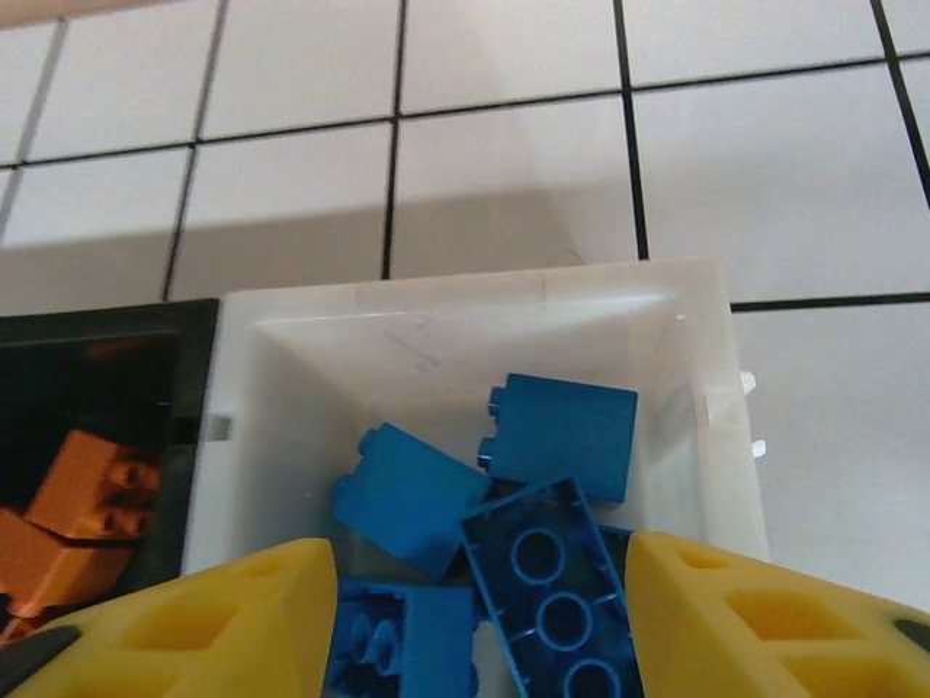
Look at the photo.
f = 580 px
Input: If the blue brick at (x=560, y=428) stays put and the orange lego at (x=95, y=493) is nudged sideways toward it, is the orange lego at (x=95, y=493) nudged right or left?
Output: Right.
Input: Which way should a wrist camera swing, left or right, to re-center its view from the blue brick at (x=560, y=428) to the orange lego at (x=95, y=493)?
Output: Left.
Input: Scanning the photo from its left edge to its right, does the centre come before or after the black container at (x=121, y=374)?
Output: After.
